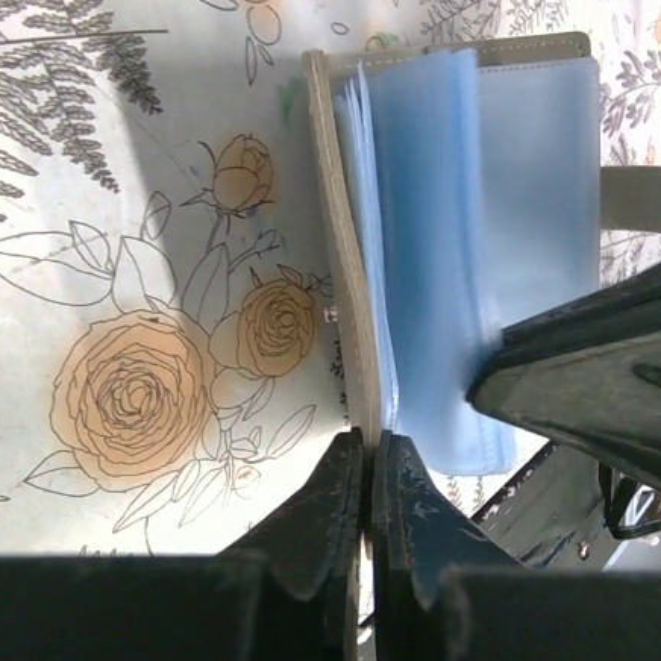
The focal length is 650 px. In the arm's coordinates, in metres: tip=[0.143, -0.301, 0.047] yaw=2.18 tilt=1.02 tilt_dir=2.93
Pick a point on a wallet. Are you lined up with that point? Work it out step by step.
Wallet: at (452, 125)
Going straight down, the gripper lands at: (261, 414)
Error right in the image ≈ -0.001 m
Error up in the image ≈ 0.069 m
Image right, in the arm's axes = (cos(yaw), sin(yaw)) = (cos(2.18), sin(2.18)) = (-0.572, 0.820)
Image up, in the arm's axes = (-sin(yaw), cos(yaw)) = (-0.820, -0.572)
Move = error right × image right + error up × image up = -0.001 × (-0.572, 0.820) + 0.069 × (-0.820, -0.572) = (-0.056, -0.040) m
Goal = tip + move = (0.143, -0.301) + (-0.056, -0.040) = (0.087, -0.341) m
Length of the move = √((-0.056)² + (-0.040)²) = 0.069 m
Lined up (within 0.02 m)? 0.069 ≥ 0.02, so no
